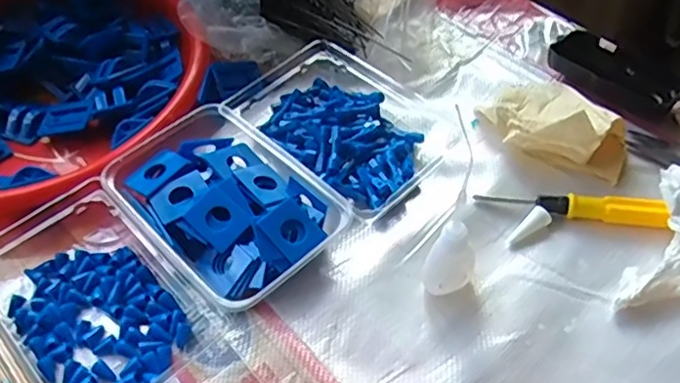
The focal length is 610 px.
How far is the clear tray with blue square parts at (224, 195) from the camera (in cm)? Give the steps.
Endpoints: (159, 131), (298, 272)
True span ≈ 14.4 cm
Apparent span = √((298 − 159)² + (272 − 131)²) = 198 px
Depth = focal length × true span ÷ apparent span = 610 × 14.4 ÷ 198 = 44.4 cm
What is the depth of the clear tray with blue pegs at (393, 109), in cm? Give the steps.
Endpoints: (281, 63), (424, 180)
True span ≈ 15.2 cm
Apparent span = √((424 − 281)² + (180 − 63)²) = 185 px
Depth = focal length × true span ÷ apparent span = 610 × 15.2 ÷ 185 = 50.1 cm
